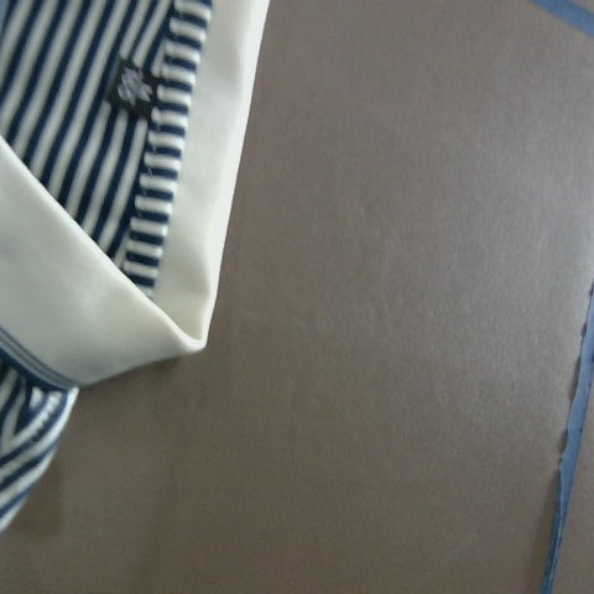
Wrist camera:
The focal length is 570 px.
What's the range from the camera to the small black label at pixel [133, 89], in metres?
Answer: ~0.171 metres
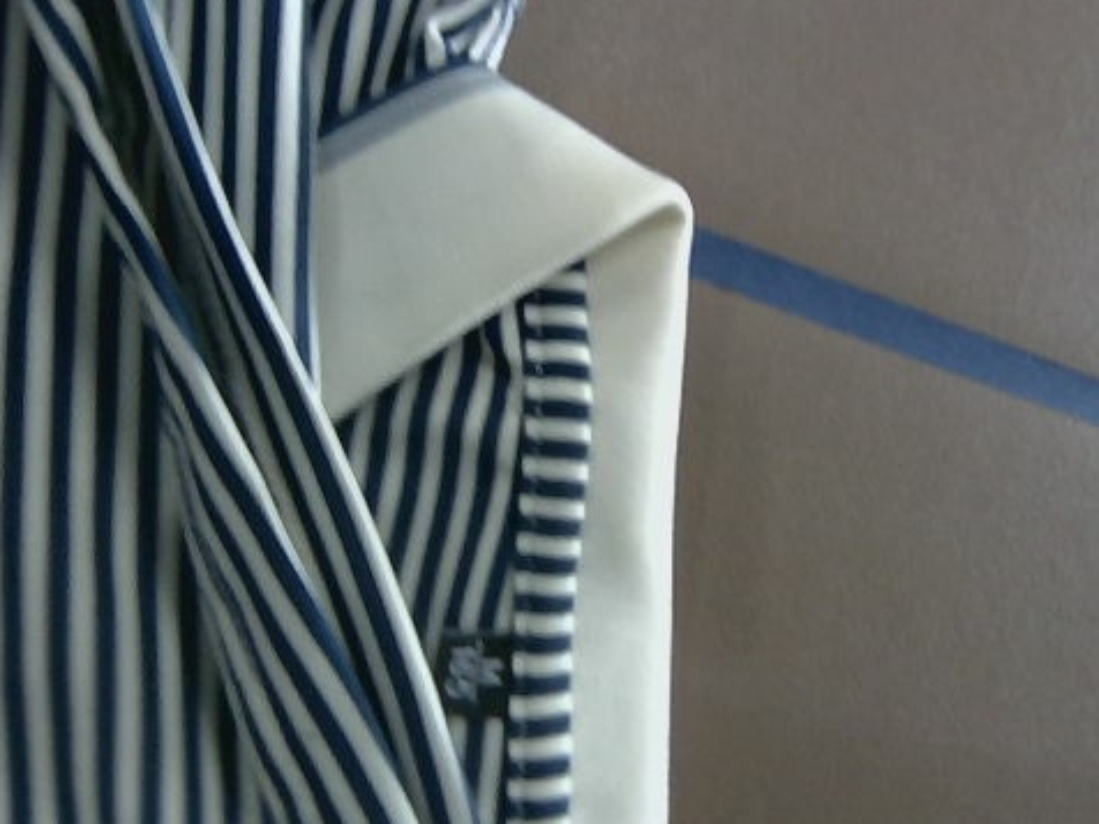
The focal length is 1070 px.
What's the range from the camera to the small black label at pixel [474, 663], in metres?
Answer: ~0.176 metres
